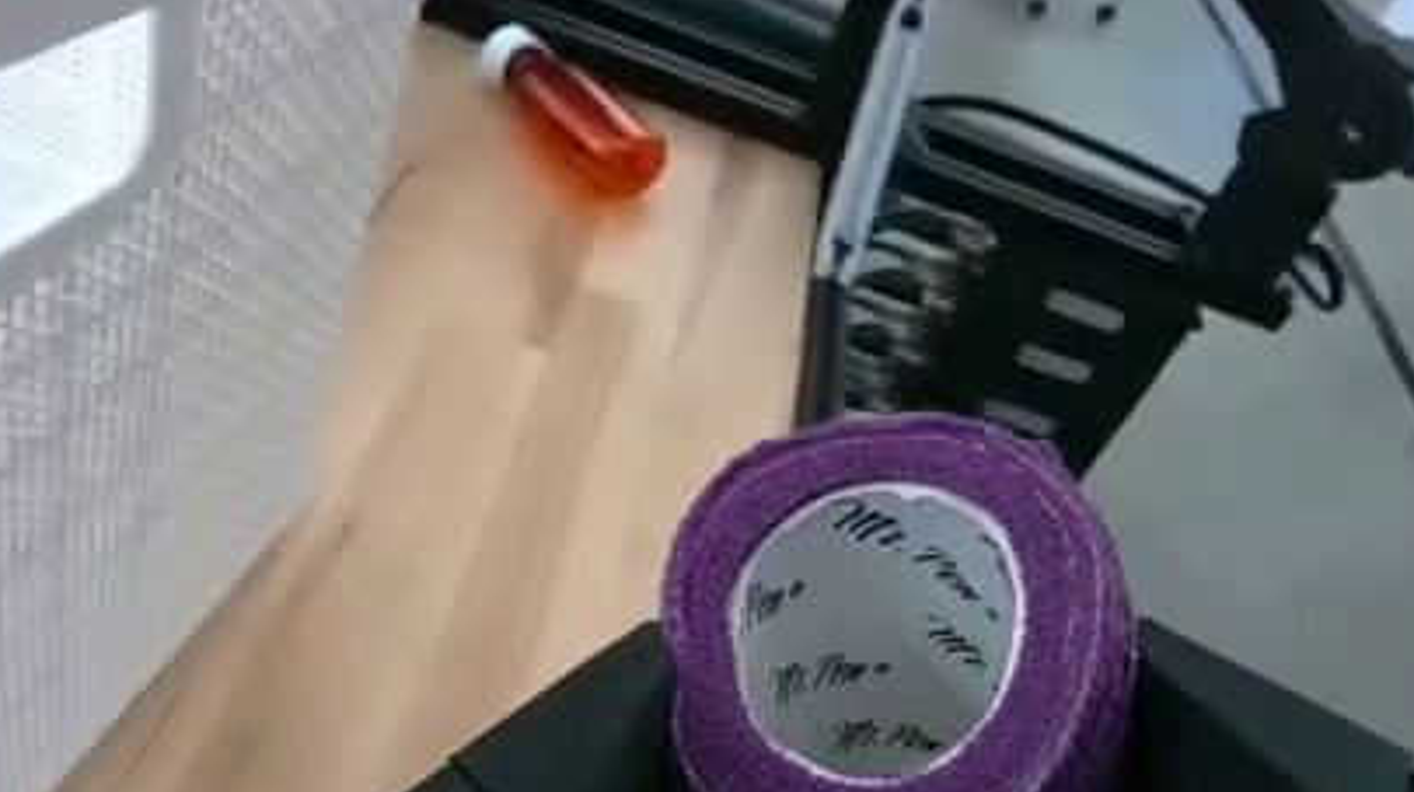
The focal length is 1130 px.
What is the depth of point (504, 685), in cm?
31.0
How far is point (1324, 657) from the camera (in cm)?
178.9
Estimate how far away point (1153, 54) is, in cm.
336.7
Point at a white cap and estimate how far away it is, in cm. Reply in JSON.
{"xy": [514, 36], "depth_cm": 52.4}
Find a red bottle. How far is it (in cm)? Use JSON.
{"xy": [591, 127], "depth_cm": 49.8}
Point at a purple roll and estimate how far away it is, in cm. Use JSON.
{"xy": [902, 647], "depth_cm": 10.1}
